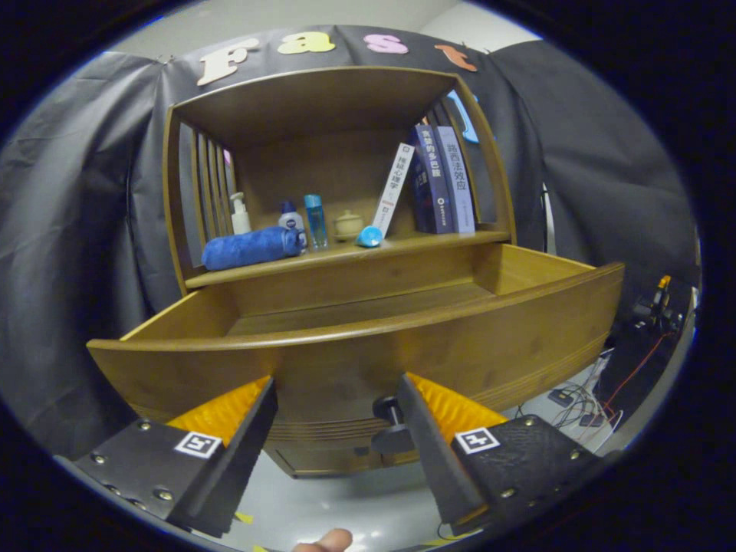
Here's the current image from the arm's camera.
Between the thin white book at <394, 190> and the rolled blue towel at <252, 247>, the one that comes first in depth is the rolled blue towel.
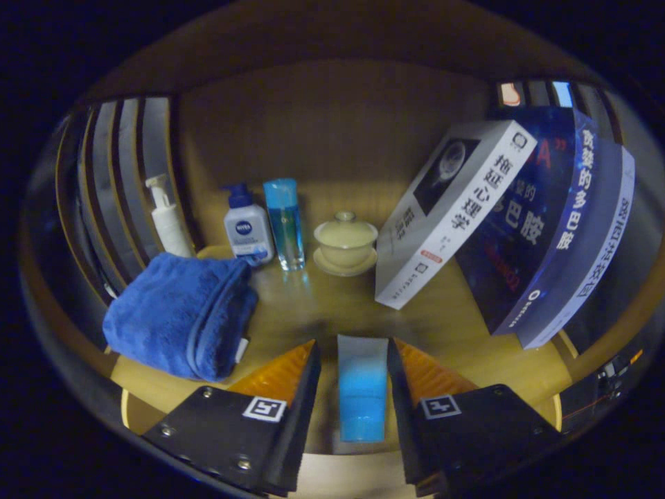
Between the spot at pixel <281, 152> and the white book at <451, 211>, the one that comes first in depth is the white book at <451, 211>.
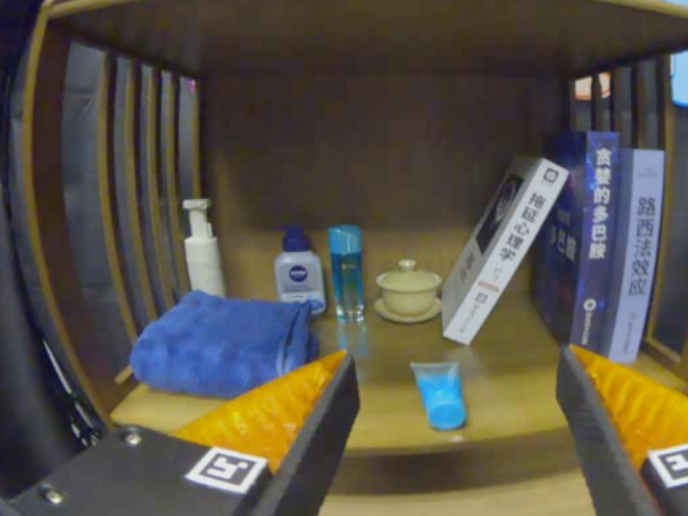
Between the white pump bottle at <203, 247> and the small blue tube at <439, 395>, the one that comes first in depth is the small blue tube.
